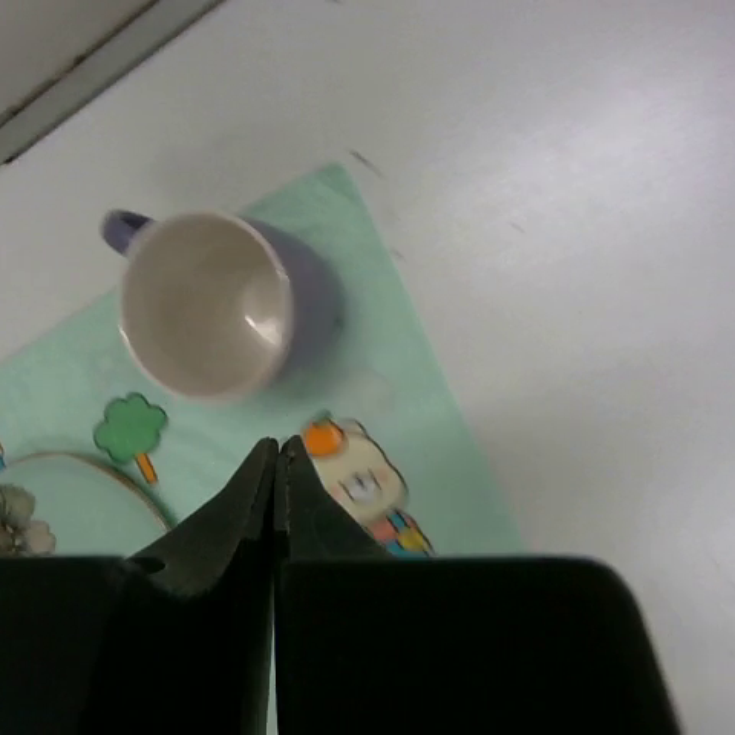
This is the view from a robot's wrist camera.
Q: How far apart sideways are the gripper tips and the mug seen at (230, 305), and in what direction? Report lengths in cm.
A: Just about 3.6 centimetres to the left.
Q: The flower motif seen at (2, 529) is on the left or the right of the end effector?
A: It's left for the flower motif seen at (2, 529).
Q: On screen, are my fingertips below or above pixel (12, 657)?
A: In the image, the fingertips are above pixel (12, 657).
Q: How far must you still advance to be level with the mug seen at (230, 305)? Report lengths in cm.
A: About 17.6 centimetres along the axis.
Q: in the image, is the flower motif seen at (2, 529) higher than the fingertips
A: No.
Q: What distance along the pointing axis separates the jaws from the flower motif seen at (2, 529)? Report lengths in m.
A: Roughly 0.116 metres ahead of the tips.
